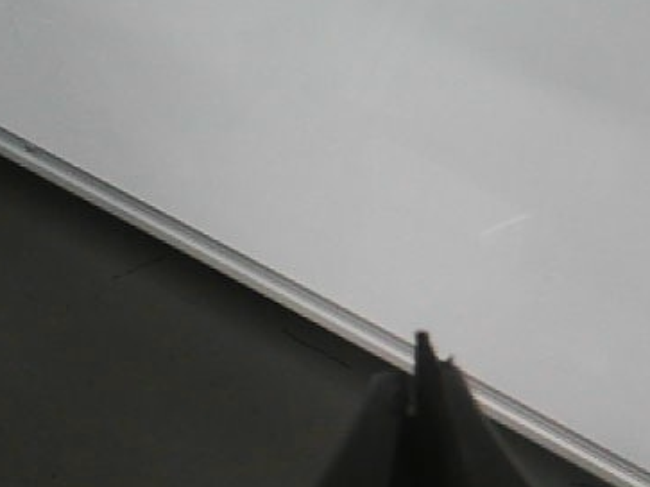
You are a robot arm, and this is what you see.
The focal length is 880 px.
Looking at the surface at (401, 140) and the surface at (219, 203), what sits nearer the lens is the surface at (401, 140).
Looking at the surface at (282, 27) and the surface at (149, 455), what sits nearer the lens is the surface at (282, 27).
Looking at the surface at (99, 237) and the surface at (337, 18), what sits nearer the lens is the surface at (337, 18).
The estimated depth of the surface at (572, 296) from the camera is 42.0 cm.
